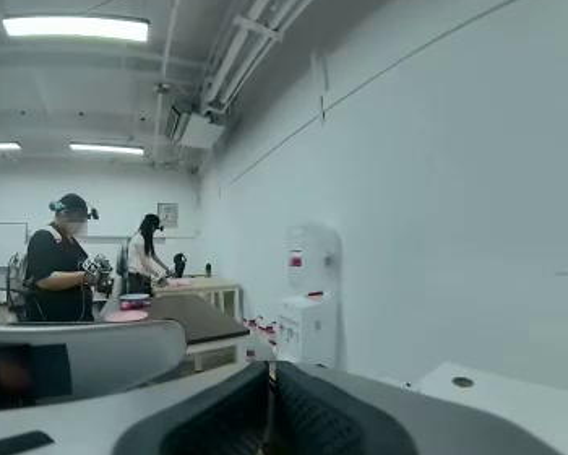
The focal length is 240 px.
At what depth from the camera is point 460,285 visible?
0.884 metres

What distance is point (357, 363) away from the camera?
1.322m

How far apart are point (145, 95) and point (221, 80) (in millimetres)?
1835

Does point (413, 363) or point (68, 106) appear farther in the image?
point (68, 106)

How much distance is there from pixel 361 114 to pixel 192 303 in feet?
5.723

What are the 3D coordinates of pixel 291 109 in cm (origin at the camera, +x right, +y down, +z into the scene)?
(7.0, -104.2, 207.1)

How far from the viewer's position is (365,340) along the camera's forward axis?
1.291m

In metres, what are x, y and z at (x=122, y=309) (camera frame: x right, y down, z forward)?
(-1.082, 0.543, 1.407)

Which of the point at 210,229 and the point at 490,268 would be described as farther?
the point at 210,229

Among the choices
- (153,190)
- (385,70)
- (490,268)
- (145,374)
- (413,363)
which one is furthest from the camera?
(153,190)

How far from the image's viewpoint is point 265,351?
70.55 inches

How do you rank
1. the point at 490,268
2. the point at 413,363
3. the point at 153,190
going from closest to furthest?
1. the point at 490,268
2. the point at 413,363
3. the point at 153,190

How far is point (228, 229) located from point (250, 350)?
1.893m

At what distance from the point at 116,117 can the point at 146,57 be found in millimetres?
1716

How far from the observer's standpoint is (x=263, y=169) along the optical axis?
251.7 cm

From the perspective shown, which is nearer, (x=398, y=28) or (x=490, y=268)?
(x=490, y=268)

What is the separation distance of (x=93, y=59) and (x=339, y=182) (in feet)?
10.526

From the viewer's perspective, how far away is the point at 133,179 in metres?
4.670

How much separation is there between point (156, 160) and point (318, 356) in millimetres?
4822

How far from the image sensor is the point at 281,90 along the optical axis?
2.228 meters

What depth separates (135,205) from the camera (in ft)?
15.340

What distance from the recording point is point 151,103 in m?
3.295

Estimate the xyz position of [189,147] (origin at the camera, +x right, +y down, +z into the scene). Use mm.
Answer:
(-1808, -1560, 4430)
